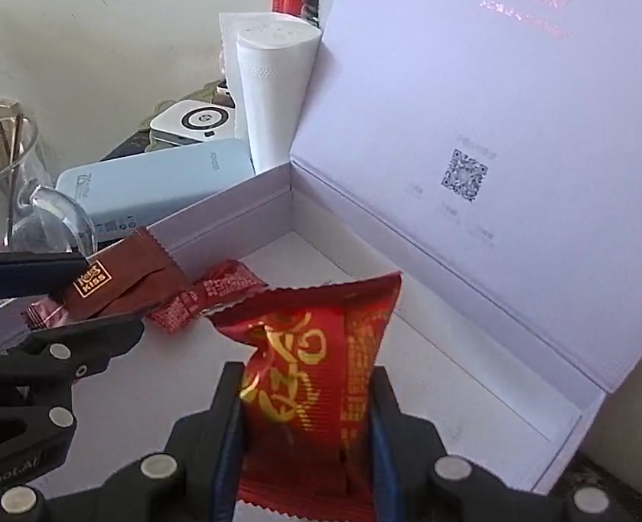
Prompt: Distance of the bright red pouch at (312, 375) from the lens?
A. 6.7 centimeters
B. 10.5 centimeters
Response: B. 10.5 centimeters

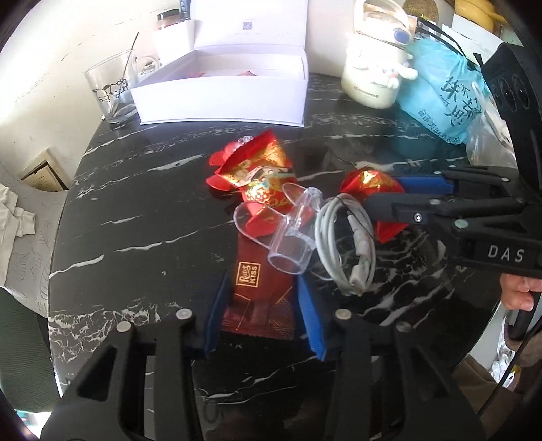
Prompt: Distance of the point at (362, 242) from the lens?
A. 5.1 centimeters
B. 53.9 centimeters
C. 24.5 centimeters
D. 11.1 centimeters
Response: D. 11.1 centimeters

